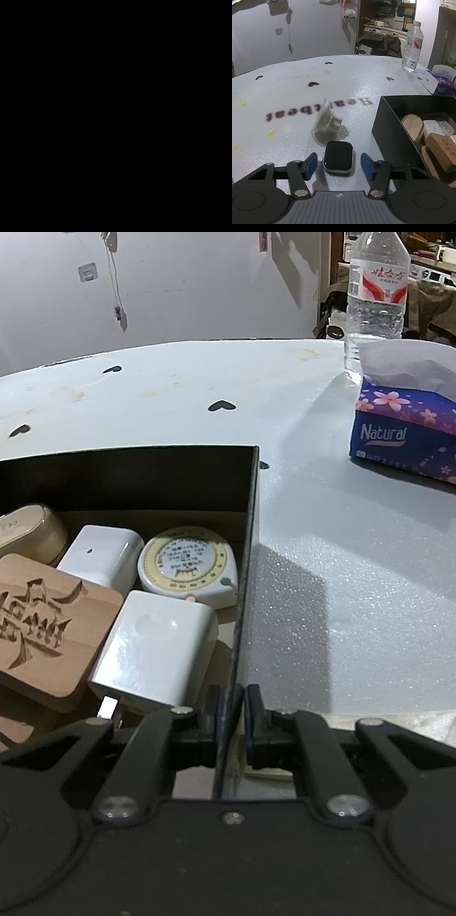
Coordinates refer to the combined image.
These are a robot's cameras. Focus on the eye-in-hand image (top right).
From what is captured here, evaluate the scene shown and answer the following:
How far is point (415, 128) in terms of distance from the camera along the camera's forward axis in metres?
0.161

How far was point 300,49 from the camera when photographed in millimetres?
949

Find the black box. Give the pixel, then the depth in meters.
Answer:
(389, 131), 0.148 meters

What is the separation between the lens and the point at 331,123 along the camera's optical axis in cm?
18.0

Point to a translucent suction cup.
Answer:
(325, 124)

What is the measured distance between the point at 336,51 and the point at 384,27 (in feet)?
5.628

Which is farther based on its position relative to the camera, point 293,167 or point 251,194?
point 293,167

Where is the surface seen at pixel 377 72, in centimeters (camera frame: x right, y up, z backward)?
(11.1, 13.3, -40.7)

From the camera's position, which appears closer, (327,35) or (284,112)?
(284,112)

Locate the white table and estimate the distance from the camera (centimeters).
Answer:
(288, 138), 18.5 centimeters

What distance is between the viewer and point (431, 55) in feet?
4.229

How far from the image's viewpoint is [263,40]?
2.546ft

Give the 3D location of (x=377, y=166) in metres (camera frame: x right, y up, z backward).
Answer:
(0.029, -0.045, -0.099)

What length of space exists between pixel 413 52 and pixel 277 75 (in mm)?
507

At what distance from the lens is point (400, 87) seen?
0.338 m

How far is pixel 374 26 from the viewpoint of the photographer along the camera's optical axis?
7.444 ft

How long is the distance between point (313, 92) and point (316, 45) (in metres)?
0.883

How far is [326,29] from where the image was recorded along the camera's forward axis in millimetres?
909

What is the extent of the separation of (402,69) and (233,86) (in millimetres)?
643

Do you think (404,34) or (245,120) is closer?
(245,120)
